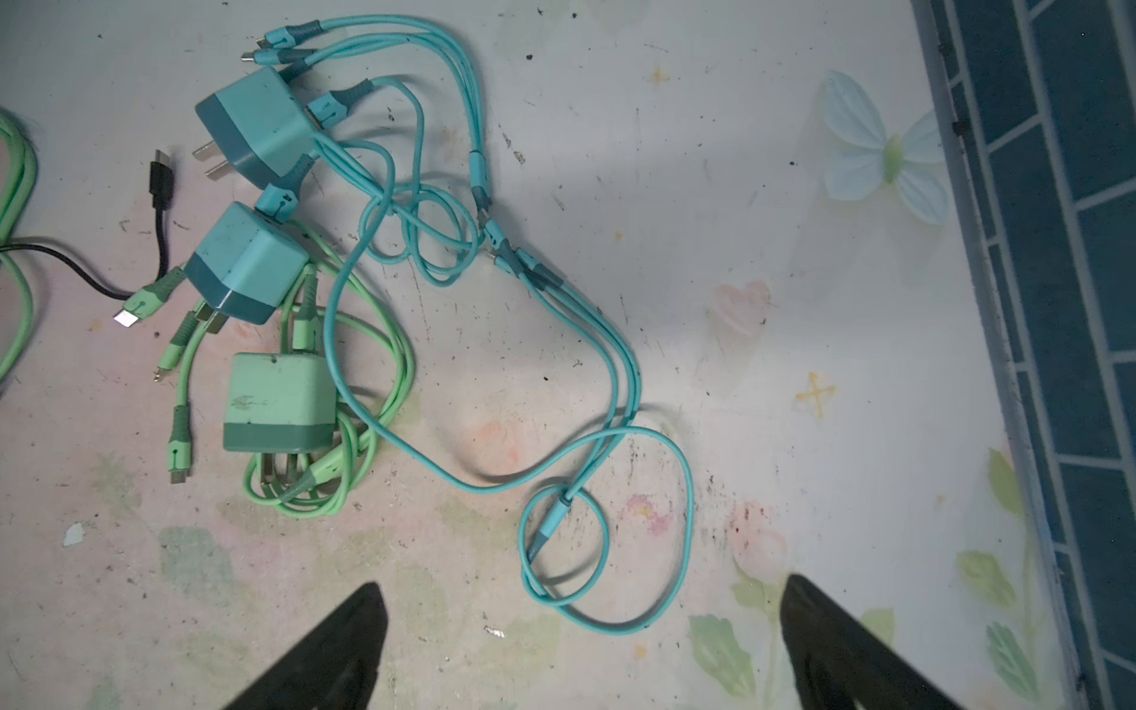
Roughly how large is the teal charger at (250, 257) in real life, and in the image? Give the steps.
Actual size ≈ 4.8 cm
Endpoints: (216, 310), (273, 223)
Apparent size = √((273 - 216)² + (310 - 223)²) = 104 px
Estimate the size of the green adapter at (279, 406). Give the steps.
Actual size ≈ 4.4 cm
Endpoints: (278, 452), (281, 354)
Apparent size = √((281 - 278)² + (452 - 354)²) = 98 px
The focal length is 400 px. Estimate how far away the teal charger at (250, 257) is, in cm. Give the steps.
Depth = focal length · actual size / apparent size = 400 · 4.8 / 104 = 18.5 cm
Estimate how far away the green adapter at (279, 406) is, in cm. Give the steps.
Depth = focal length · actual size / apparent size = 400 · 4.4 / 98 = 18.0 cm
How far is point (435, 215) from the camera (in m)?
0.238
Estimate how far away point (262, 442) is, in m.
0.189
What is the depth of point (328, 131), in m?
0.240
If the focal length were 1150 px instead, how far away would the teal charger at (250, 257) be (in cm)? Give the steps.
Depth = focal length · actual size / apparent size = 1150 · 4.8 / 104 = 53.1 cm
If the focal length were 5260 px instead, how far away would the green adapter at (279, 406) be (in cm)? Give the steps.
Depth = focal length · actual size / apparent size = 5260 · 4.4 / 98 = 236.2 cm
